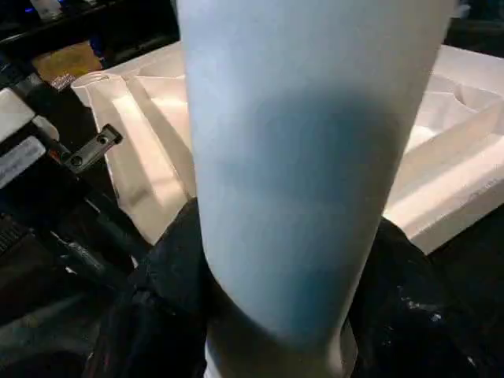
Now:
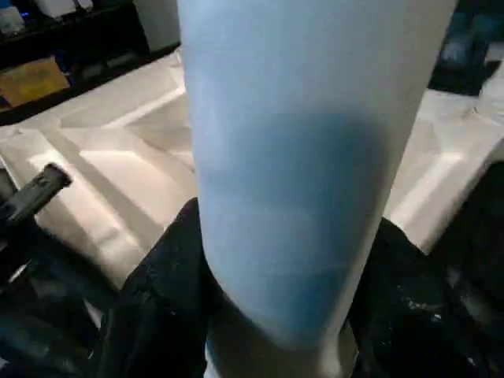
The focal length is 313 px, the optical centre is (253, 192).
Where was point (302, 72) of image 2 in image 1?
out of view
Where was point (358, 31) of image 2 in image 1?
out of view
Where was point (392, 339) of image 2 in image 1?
on the gripper
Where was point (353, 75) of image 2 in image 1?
out of view
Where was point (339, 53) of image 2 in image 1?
out of view
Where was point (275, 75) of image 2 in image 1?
out of view
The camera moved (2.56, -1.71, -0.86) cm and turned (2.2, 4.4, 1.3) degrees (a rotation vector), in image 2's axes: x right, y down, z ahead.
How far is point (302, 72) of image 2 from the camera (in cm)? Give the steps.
In image 1: out of view, so can't triangulate
Estimated depth ≈ 4.3 cm
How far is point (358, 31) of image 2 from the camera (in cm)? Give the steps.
In image 1: out of view, so can't triangulate
Estimated depth ≈ 4.0 cm
